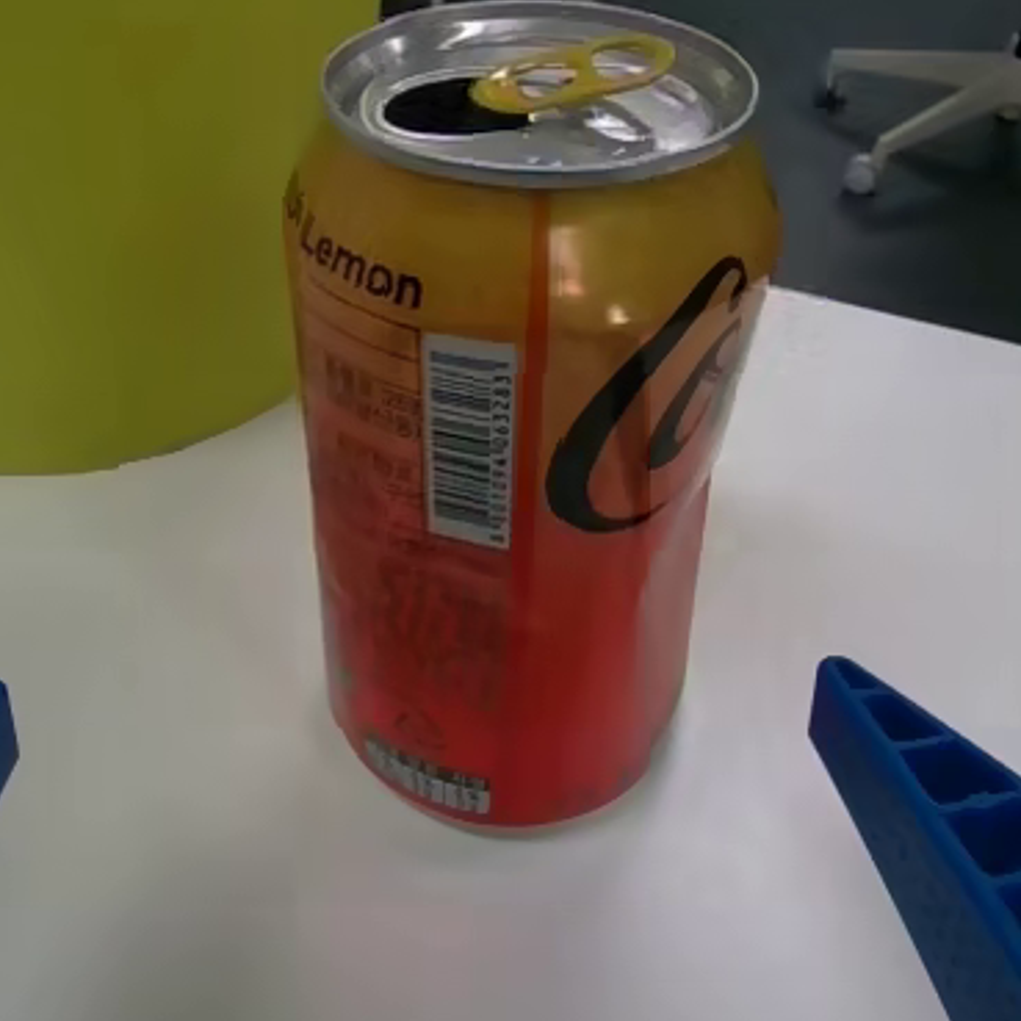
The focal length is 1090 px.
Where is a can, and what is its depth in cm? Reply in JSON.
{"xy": [527, 308], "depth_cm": 12.1}
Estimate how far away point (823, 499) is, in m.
0.253
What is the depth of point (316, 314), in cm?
13.6
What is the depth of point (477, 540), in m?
0.143
